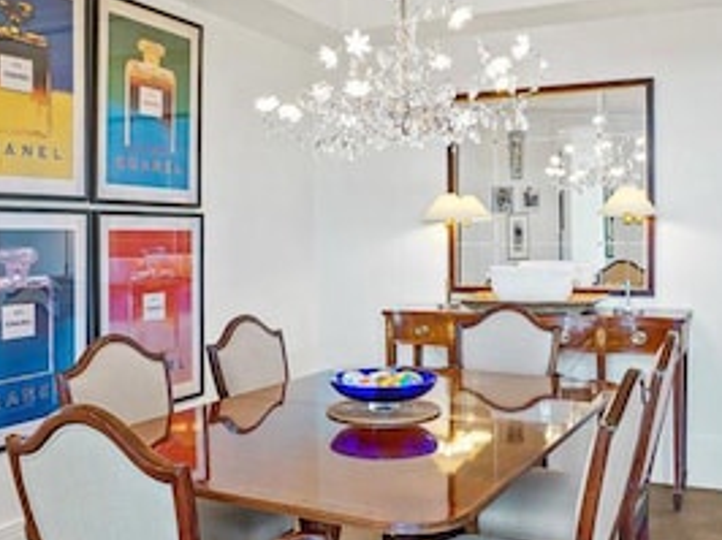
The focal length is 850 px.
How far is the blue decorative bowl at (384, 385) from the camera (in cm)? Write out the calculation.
Edges: (330, 383), (435, 383)
Real span ≈ 33.0 cm
Apparent span = 435 - 330 = 105 px
Depth = focal length × real span / apparent span = 850 × 33.0 / 105 = 267.1 cm
